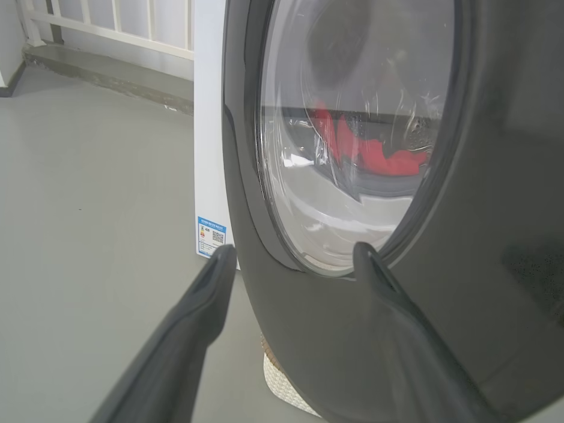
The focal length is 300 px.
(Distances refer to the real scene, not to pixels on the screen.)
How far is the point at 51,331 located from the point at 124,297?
0.414 ft

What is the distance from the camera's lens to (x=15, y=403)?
43.3 cm

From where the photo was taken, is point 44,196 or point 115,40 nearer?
point 44,196

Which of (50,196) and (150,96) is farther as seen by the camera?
(150,96)

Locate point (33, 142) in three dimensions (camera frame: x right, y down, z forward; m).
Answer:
(-0.743, -0.208, 0.874)

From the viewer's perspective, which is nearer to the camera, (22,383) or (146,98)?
(22,383)

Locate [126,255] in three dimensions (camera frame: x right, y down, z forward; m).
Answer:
(-0.352, 0.101, 0.677)

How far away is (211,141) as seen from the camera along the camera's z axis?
1.667 feet

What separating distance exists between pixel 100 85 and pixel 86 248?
77.7 centimetres

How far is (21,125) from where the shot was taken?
917 mm

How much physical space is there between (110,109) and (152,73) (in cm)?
21.5

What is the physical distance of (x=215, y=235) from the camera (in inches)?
25.08

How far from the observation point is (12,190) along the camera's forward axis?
72.9 cm

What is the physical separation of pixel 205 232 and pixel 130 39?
0.825 meters

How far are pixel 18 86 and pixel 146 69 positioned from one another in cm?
46.1

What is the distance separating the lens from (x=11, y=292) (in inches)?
21.85

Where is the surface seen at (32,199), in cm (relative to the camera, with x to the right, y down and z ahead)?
(-61.3, -3.0, 72.5)

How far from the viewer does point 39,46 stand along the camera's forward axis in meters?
1.103

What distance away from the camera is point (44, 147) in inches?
34.09

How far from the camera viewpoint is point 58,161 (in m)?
0.838

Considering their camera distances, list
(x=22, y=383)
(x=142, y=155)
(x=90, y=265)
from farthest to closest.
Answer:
(x=142, y=155)
(x=90, y=265)
(x=22, y=383)

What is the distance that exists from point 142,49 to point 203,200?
33.81 inches

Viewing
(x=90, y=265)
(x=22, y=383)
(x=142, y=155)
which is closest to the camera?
(x=22, y=383)
